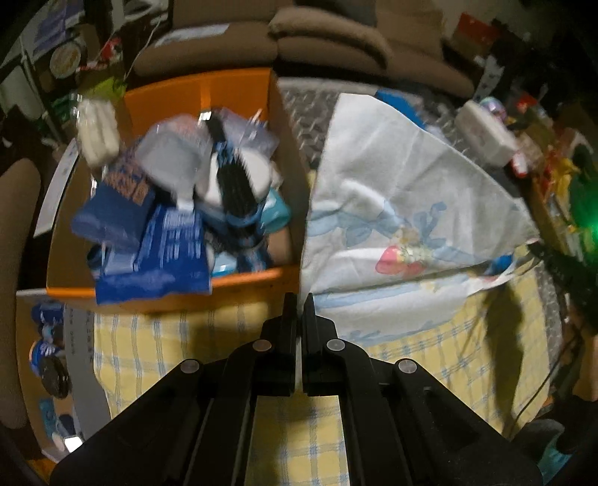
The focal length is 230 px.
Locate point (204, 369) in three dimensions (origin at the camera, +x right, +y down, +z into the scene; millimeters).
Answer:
(-32, 44, 67)

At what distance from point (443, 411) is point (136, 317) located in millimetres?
246

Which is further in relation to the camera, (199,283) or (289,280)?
(289,280)

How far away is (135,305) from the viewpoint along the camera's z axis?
0.162 meters

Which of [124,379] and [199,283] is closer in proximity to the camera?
[199,283]

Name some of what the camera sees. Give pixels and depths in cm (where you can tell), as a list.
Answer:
- orange box [239,288]: 15.8 cm
- white printed cloth [404,202]
- yellow checked cloth [168,337]: 18.0 cm

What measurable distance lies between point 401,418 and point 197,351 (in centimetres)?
18.6

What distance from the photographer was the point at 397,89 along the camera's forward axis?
2.938 feet

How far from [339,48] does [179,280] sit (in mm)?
1024

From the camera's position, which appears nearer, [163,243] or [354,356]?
[354,356]

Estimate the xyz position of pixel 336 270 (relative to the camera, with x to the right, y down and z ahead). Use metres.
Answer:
(0.024, 0.018, 0.143)

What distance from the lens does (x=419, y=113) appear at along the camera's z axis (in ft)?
1.493

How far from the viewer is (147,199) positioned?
14.6 centimetres

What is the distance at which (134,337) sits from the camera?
0.562ft

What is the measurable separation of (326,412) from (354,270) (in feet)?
0.459

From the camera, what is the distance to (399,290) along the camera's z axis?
0.164 meters

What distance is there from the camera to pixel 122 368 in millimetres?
153

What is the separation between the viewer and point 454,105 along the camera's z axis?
101.9 cm
